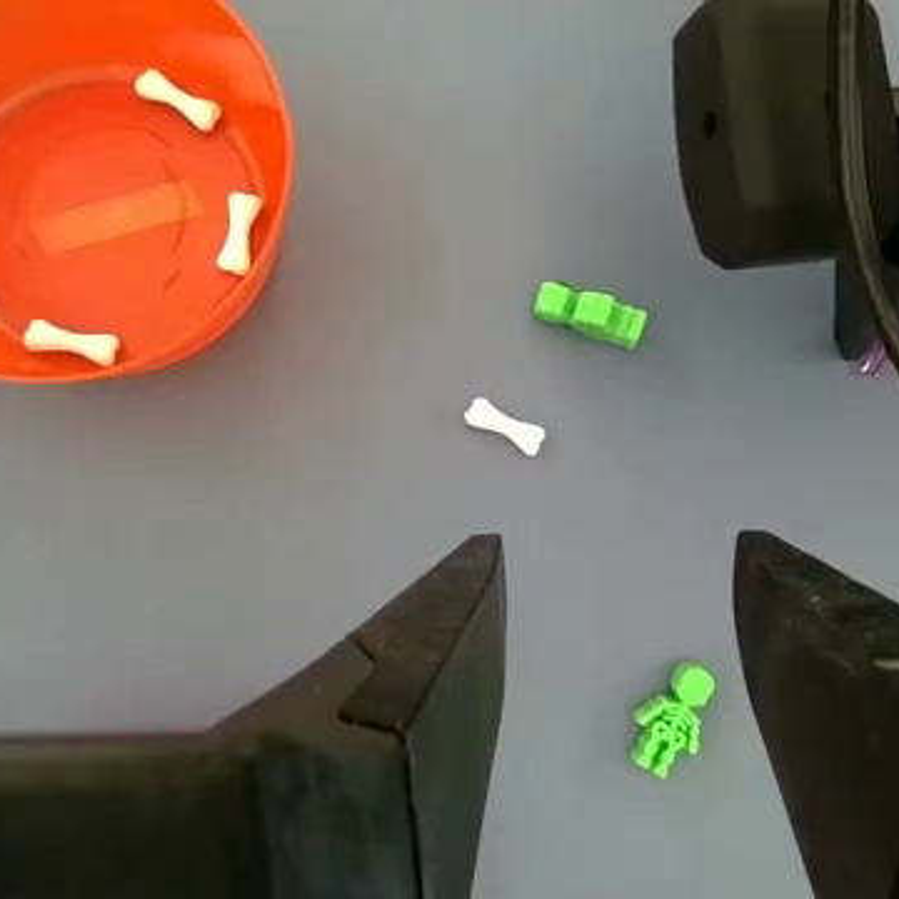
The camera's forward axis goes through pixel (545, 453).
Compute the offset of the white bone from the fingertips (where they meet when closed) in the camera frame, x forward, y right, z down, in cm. 14.5, -2.2, -2.4
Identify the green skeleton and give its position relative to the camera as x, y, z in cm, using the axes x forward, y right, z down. 24.5, 3.9, 8.3
